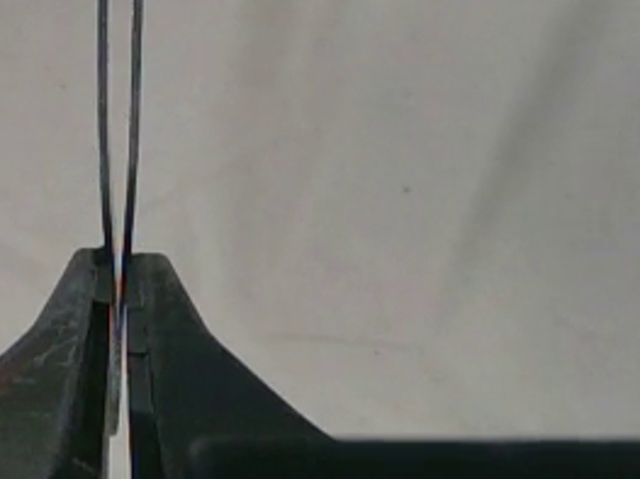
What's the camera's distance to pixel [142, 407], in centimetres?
Roughly 8.5 centimetres
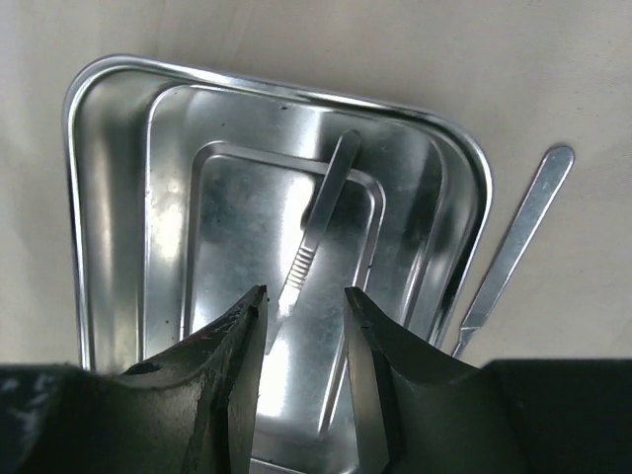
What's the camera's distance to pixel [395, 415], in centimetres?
Roughly 6.5 centimetres
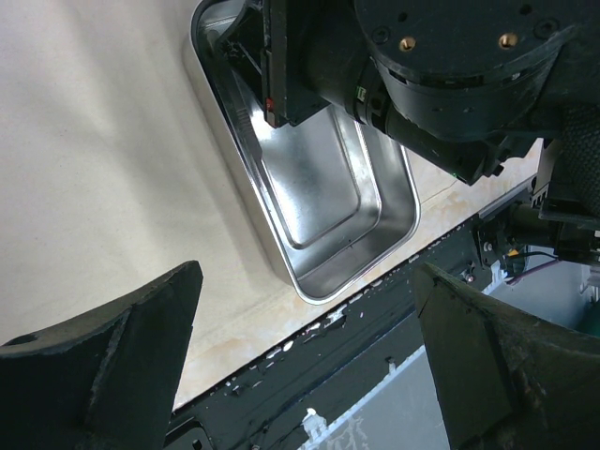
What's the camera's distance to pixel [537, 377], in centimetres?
Roughly 6.8 centimetres
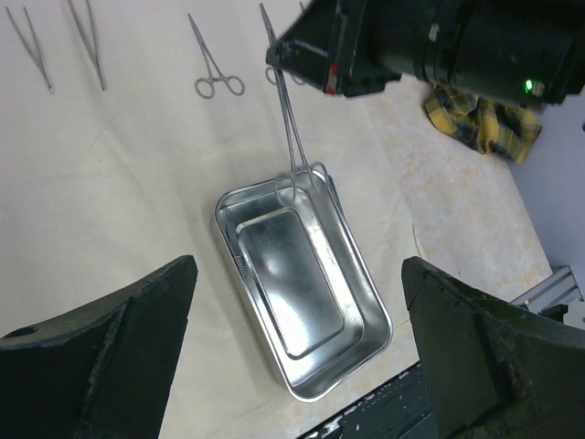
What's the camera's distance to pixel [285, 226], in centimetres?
Roughly 45.9 centimetres
